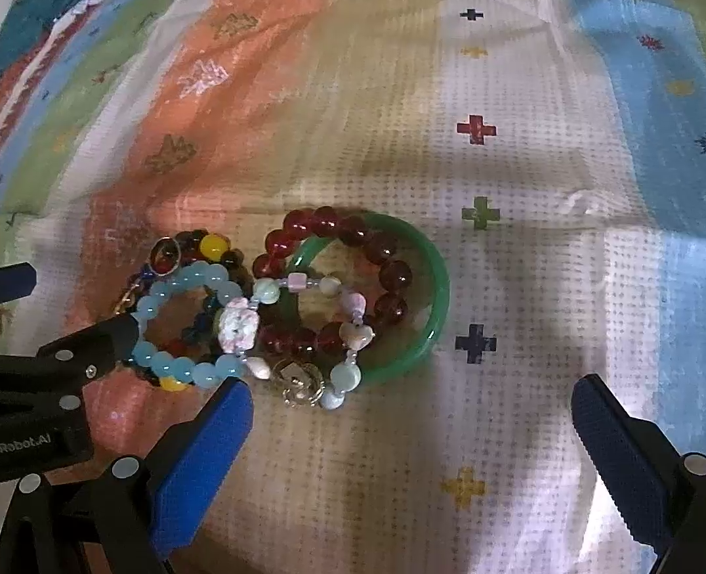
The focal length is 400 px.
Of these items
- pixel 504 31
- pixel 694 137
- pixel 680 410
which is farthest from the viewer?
pixel 504 31

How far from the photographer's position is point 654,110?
169mm

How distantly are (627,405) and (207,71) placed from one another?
0.321 metres

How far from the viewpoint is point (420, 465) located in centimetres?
14.0

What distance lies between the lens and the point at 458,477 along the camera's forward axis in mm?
134

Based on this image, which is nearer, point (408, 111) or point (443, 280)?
point (443, 280)

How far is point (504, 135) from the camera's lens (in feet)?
0.595

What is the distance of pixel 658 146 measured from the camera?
0.160 metres

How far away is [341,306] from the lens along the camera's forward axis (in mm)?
159

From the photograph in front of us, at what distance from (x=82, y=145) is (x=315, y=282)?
9.67 inches

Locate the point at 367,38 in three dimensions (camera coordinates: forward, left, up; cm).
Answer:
(22.9, -0.4, 16.2)

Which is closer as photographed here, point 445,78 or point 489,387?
point 489,387

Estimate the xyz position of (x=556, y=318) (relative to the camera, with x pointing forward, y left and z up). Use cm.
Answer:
(14.3, -7.9, -1.3)

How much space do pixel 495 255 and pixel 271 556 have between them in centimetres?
15.8

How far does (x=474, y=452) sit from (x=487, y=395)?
0.90 inches

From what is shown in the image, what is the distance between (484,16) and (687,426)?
0.271 m

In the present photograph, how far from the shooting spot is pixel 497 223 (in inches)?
6.30

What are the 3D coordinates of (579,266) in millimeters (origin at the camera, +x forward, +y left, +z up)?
(143, -90, 8)

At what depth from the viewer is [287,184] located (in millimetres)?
188

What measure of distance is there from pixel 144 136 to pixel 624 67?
1.065 ft

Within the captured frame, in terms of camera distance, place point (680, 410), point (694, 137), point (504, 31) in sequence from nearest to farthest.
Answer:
1. point (680, 410)
2. point (694, 137)
3. point (504, 31)

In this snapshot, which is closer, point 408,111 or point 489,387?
point 489,387

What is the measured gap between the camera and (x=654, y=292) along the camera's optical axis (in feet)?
0.443
